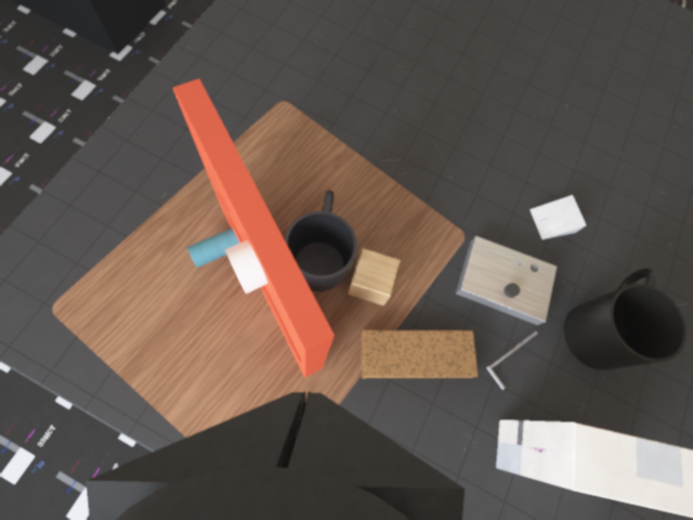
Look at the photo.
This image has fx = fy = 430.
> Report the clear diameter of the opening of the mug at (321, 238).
0.067 m
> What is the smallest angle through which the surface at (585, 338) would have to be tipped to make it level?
90°
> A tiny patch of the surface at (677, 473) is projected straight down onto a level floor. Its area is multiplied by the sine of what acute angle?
90°
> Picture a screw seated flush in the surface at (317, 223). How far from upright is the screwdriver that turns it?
88°
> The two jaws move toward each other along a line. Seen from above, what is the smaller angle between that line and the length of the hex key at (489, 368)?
35°
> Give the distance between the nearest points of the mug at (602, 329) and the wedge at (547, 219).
0.074 m
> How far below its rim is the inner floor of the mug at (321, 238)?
0.067 m
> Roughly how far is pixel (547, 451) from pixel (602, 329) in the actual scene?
0.147 m
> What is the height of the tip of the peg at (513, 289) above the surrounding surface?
0.008 m
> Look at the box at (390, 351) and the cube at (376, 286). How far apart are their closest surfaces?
0.031 m
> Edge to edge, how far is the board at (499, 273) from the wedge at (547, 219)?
0.038 m
